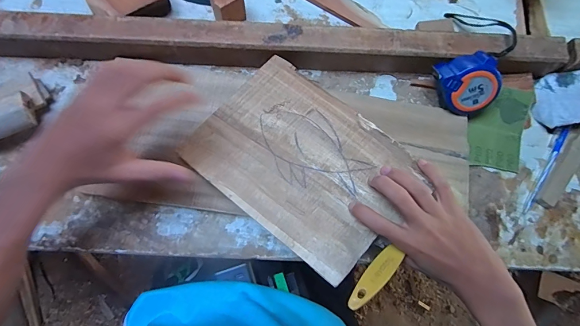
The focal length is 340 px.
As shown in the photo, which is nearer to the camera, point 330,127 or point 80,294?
point 330,127

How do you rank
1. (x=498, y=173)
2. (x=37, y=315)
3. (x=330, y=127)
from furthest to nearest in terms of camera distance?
(x=37, y=315), (x=498, y=173), (x=330, y=127)

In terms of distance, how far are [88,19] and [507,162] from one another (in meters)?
0.517

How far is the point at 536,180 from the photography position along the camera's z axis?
15.95 inches

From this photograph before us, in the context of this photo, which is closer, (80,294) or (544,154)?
(544,154)

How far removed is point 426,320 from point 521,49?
0.929 meters

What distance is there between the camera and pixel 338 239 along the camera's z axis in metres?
0.333

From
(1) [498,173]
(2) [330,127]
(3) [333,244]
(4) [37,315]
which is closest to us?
(3) [333,244]

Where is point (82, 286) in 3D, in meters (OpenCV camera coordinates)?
(-0.642, 0.384, 1.063)

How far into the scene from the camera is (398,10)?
1.509 feet

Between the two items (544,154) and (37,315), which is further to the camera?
(37,315)

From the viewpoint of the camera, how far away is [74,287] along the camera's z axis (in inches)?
41.51

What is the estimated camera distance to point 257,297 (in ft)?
1.330

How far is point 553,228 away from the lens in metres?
0.395

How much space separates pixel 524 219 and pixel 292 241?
277 millimetres

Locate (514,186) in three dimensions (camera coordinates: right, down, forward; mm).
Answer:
(267, 28, 406)

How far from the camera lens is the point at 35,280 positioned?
1012mm

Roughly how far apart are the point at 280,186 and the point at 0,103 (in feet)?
1.048

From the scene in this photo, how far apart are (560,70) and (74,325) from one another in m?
1.323

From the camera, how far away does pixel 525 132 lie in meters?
0.425

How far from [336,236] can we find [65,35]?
372 mm

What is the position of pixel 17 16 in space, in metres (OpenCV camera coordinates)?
(-0.311, -0.168, 0.392)

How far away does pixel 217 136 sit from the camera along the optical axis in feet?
1.212
